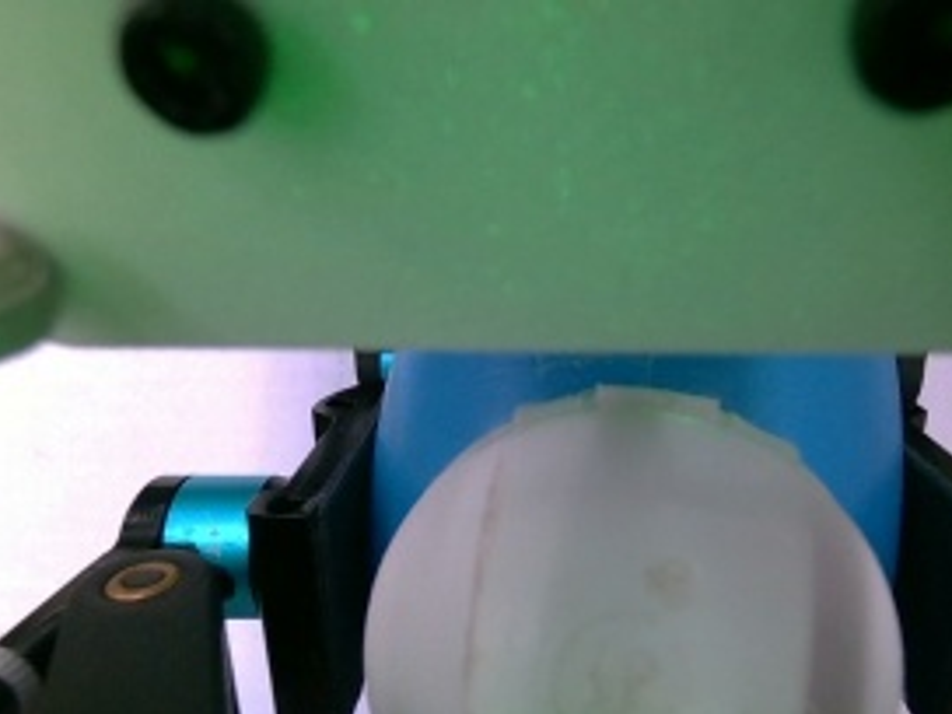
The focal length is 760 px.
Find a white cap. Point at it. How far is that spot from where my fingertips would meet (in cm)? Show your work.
Where the fingertips would meet: at (607, 470), depth ≈ 11.4 cm
White cap: at (624, 614), depth ≈ 5.7 cm
Ahead = object depth - fingertip depth = 5.7 - 11.4 = -5.7 cm
Right of the fingertips ≈ -0.3 cm
Down from the fingertips ≈ 0.7 cm
Total distance = √(ahead² + right² + down²) = √((-5.7)² + (-0.3)² + 0.7²) = 5.8 cm
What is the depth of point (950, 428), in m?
0.335
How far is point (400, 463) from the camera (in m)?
0.084
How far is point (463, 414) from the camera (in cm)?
7.8
